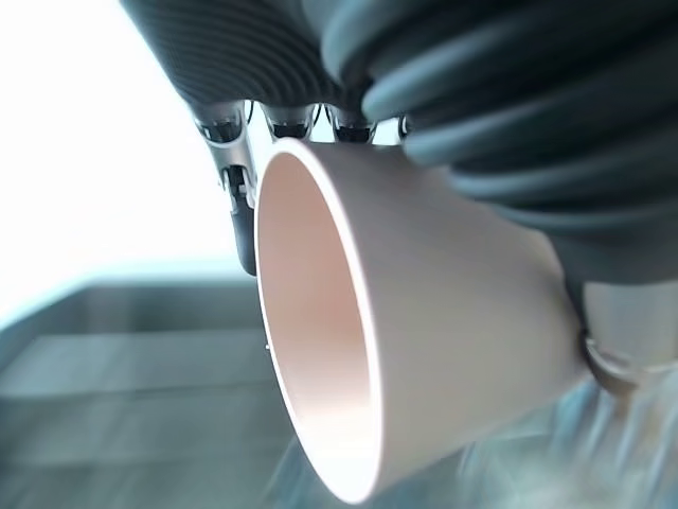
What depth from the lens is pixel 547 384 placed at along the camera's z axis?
0.08 meters

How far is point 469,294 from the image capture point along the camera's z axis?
7.1 centimetres

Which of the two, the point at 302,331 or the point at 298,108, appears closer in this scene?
the point at 298,108

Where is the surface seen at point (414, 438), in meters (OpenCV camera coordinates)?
(0.015, 0.035, 0.070)

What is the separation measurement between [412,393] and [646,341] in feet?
0.18

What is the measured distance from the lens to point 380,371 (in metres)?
0.06

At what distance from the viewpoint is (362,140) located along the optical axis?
0.382ft

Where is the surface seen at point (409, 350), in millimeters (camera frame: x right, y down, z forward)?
(13, 15, 65)

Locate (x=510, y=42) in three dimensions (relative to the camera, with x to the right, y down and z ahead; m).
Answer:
(0.021, -0.029, 0.041)

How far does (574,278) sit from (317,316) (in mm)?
109

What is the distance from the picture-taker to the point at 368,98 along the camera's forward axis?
0.199 ft

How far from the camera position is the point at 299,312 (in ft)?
0.51

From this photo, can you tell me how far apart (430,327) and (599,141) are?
0.04 m

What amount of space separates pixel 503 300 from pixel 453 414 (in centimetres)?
2.7

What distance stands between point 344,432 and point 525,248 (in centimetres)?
9.7

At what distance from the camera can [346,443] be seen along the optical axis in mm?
126

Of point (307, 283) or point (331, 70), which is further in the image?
point (307, 283)

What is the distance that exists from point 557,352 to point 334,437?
0.289 ft

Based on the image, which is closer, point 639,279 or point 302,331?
point 639,279

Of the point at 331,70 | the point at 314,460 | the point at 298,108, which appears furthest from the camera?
the point at 314,460

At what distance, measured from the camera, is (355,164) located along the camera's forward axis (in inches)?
3.06

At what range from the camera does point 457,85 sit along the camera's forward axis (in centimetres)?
4.7

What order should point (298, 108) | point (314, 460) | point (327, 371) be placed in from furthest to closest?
point (327, 371)
point (314, 460)
point (298, 108)
